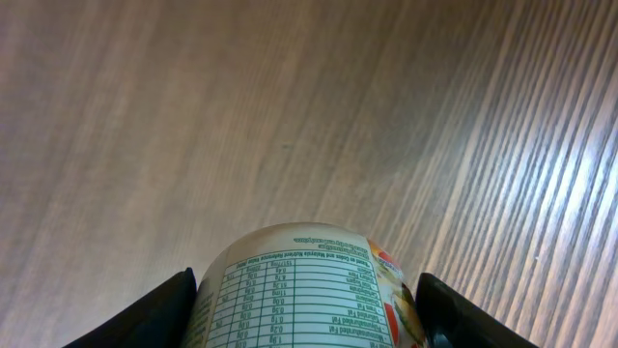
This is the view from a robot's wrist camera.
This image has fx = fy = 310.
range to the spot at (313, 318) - 0.063 m
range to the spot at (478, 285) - 0.193 m
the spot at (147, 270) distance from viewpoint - 0.207 m
